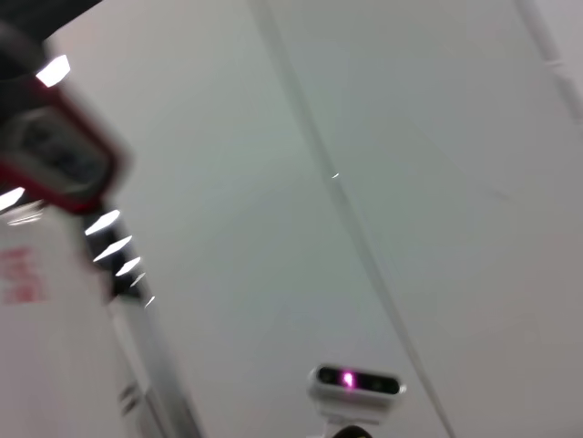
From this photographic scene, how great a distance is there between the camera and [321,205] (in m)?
0.913

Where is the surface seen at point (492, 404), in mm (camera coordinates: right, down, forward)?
(300, 284, 859)

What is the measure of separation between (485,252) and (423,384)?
0.230 meters

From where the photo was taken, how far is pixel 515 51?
2.915 ft

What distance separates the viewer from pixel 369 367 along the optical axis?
0.885 metres

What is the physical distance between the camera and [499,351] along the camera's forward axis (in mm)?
863

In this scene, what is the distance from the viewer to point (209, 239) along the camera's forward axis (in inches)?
36.71

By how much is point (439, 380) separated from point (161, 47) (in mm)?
722

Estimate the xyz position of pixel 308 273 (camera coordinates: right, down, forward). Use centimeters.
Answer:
(1.8, 8.7, 90.7)

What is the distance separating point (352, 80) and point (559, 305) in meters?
0.483

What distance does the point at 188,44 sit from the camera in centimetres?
96.0

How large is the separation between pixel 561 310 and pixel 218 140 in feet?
2.010

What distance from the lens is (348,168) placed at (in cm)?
91.2

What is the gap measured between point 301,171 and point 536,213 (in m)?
0.378

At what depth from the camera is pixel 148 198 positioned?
95.2 centimetres

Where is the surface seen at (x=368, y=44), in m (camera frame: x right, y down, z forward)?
(0.118, -0.292, 0.921)

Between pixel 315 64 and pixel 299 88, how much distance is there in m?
0.049

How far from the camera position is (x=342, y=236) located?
2.968 ft
